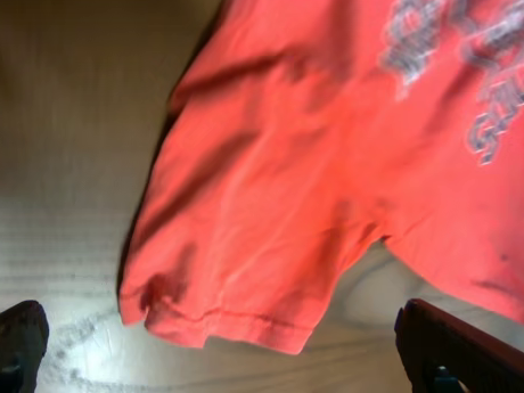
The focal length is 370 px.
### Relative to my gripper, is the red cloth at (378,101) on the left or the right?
Right

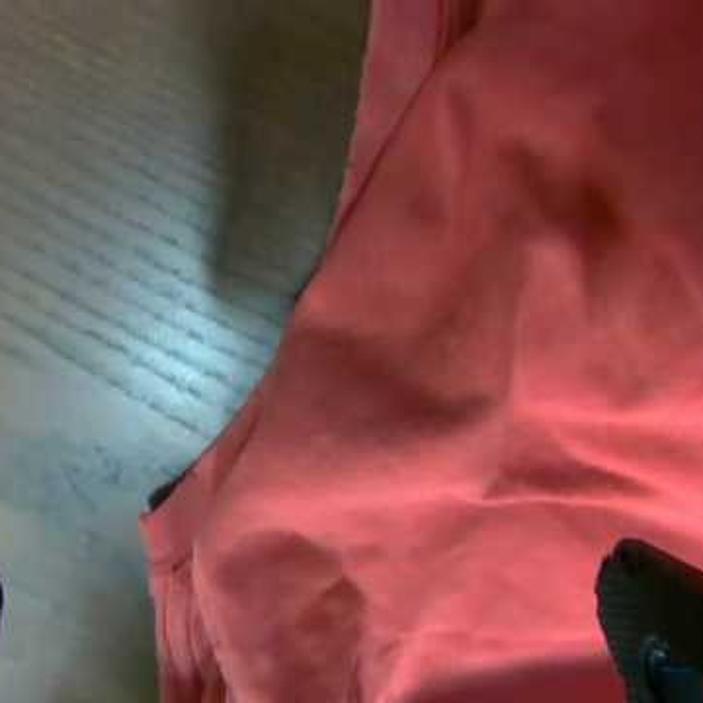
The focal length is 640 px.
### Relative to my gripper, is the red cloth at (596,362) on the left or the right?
Right

